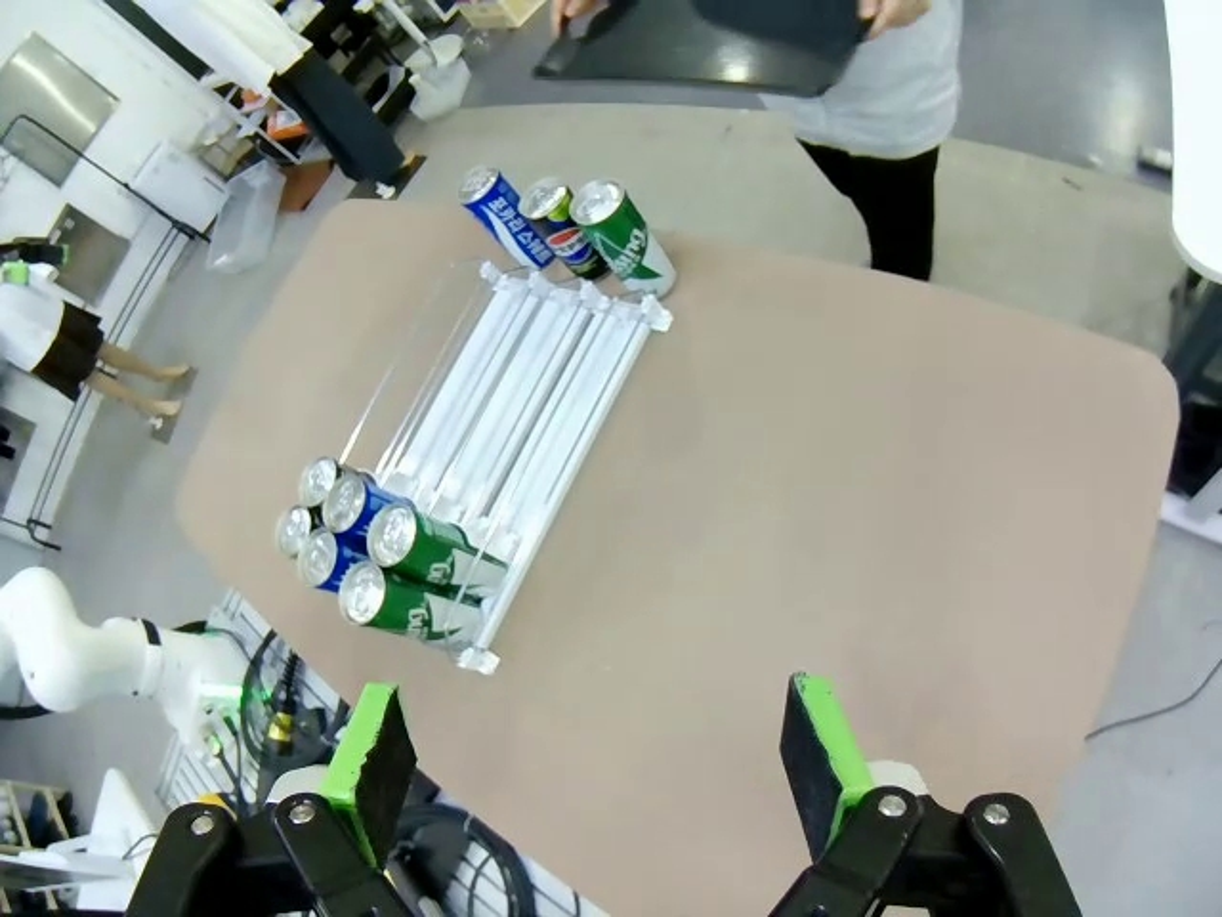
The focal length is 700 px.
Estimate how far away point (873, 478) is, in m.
0.524
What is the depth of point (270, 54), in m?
1.778
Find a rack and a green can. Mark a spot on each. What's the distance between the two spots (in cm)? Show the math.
Rack: at (499, 430), depth ≈ 69.8 cm
Green can: at (604, 211), depth ≈ 56.7 cm
Offset across the image ≈ 21.0 cm
Depth offset = 69.8 − 56.7 = 13.1 cm
Straight-line distance = √(offset across the image² + depth offset²) = √(21.0² + 13.1²) = 24.8 cm
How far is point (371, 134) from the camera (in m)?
2.325
